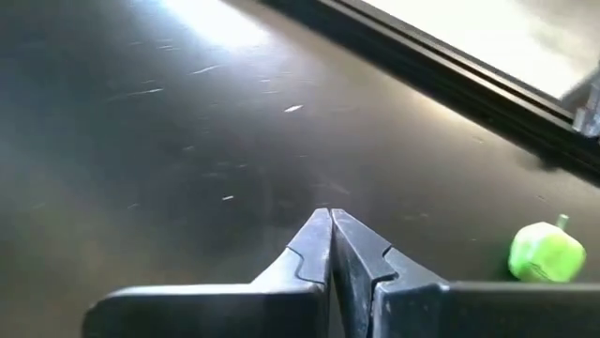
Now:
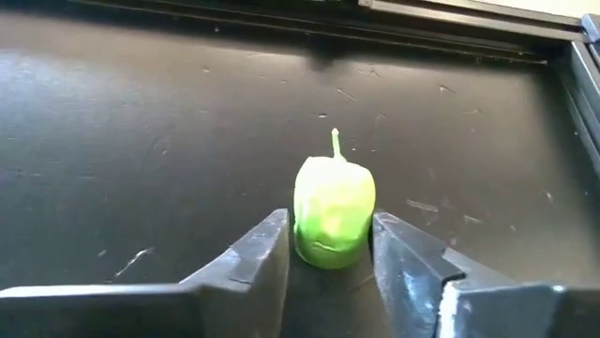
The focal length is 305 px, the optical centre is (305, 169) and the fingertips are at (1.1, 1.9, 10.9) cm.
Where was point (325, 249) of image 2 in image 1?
[542, 275]
